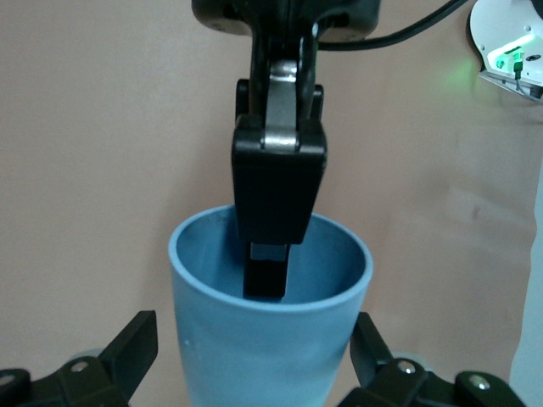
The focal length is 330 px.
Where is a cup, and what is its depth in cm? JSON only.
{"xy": [253, 354], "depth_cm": 11.5}
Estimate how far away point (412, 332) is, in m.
0.573
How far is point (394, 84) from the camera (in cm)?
59.3
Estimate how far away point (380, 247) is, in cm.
56.3
